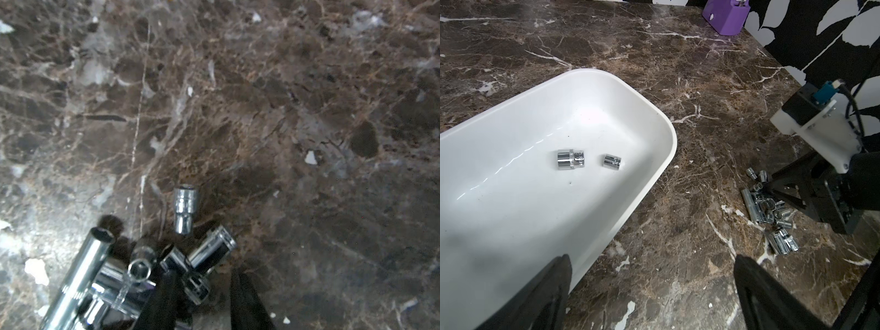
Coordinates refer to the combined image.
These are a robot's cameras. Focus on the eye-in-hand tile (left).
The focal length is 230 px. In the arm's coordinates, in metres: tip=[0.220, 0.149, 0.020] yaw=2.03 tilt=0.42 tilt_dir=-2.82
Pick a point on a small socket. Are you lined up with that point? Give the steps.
Small socket: pixel (197, 286)
Spot straight below the gripper: (201, 272)
Offset right in the picture ~ -0.002 m
Offset up in the picture ~ -0.006 m
Picture right, in the arm's axes = (cos(yaw), sin(yaw)) = (cos(2.03), sin(2.03)) = (-0.443, 0.896)
Picture up, in the arm's axes = (-sin(yaw), cos(yaw)) = (-0.896, -0.443)
Move = offset right * picture right + offset up * picture up = -0.002 * (-0.443, 0.896) + (-0.006) * (-0.896, -0.443) = (0.006, 0.001) m
New position = tip + move = (0.220, 0.149) + (0.006, 0.001) = (0.226, 0.150) m
Length of the move = sqrt(0.006**2 + 0.001**2) = 0.006 m
Lined up (within 0.02 m)? 0.006 < 0.02, so yes
